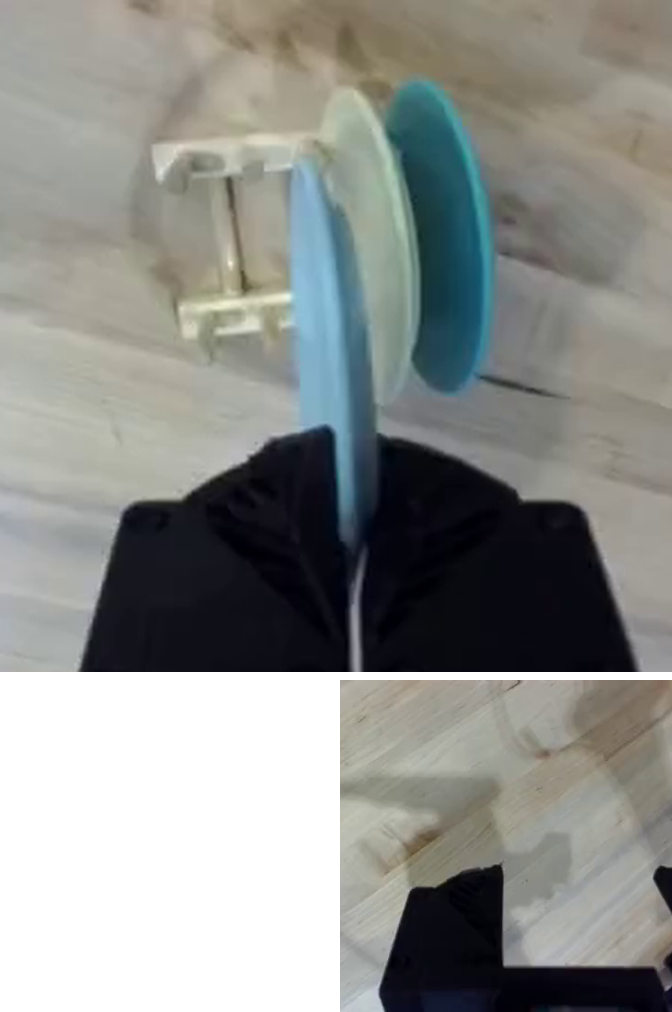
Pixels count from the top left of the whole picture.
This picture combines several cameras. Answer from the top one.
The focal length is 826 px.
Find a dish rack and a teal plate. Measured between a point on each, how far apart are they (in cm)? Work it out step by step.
Dish rack: pixel (227, 249), depth ≈ 36.0 cm
Teal plate: pixel (447, 227), depth ≈ 27.4 cm
Offset in the image plane ≈ 8.6 cm
Depth offset = 36.0 - 27.4 = 8.6 cm
Straight-line distance = √(offset in the image plane² + depth offset²) = √(8.6² + 8.6²) = 12.2 cm
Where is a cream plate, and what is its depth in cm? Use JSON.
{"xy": [377, 238], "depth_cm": 27.6}
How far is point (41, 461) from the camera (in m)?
0.391
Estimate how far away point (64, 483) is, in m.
0.396
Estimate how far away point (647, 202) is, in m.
0.377
